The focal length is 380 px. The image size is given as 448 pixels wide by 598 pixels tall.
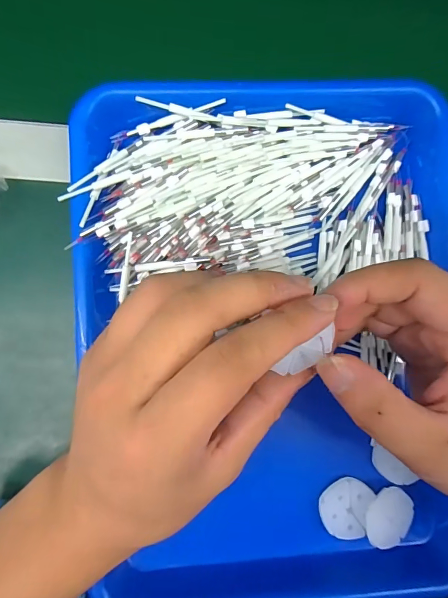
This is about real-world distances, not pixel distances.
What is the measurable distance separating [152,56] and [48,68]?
17.7cm

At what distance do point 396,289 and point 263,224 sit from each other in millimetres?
108

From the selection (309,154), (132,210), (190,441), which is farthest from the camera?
(309,154)

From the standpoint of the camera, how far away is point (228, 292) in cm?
14.6

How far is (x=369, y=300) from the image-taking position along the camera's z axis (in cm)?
17.0

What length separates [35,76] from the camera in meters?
0.645

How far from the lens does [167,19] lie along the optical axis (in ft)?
2.131

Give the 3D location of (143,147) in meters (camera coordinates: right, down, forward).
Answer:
(-0.051, -0.097, 0.245)

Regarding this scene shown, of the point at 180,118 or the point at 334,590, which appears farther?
the point at 334,590

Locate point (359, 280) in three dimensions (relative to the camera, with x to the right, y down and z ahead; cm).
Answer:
(6.0, -0.8, 16.8)

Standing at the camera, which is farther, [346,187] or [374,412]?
[346,187]

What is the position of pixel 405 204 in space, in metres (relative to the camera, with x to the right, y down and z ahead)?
(0.127, -0.066, 0.267)

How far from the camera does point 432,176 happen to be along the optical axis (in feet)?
0.857

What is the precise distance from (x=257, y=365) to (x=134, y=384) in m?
0.047

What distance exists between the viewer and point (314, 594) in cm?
27.6

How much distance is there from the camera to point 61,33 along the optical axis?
23.53 inches

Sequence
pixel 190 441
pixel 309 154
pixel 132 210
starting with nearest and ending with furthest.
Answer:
pixel 190 441, pixel 132 210, pixel 309 154

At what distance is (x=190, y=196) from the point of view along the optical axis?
0.798ft

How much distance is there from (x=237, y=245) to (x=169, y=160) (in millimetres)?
67

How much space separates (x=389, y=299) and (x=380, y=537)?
17.5 centimetres

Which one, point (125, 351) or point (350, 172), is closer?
point (125, 351)

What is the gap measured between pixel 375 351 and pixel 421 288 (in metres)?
0.111

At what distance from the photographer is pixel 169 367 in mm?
143
